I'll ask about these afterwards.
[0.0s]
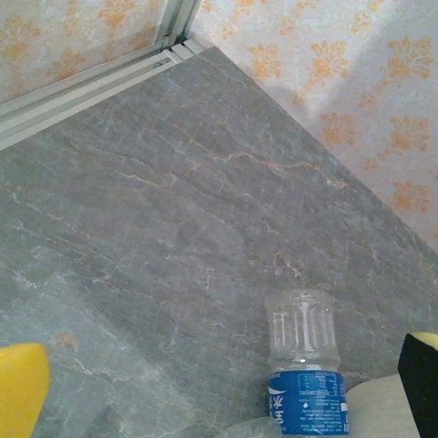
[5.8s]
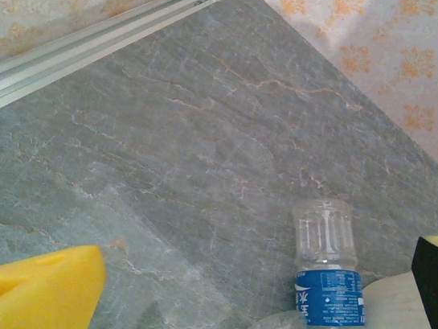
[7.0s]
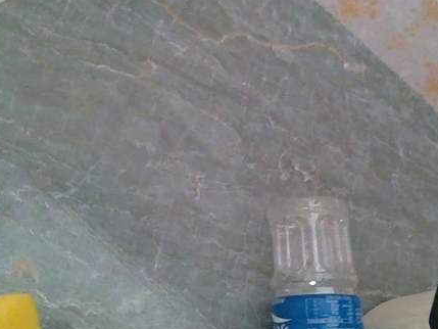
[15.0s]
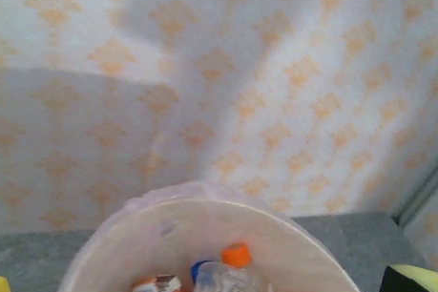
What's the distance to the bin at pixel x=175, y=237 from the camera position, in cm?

40.4 centimetres.

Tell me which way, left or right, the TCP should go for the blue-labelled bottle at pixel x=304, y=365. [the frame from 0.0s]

Right.

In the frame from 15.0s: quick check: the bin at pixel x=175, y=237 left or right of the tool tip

Left.

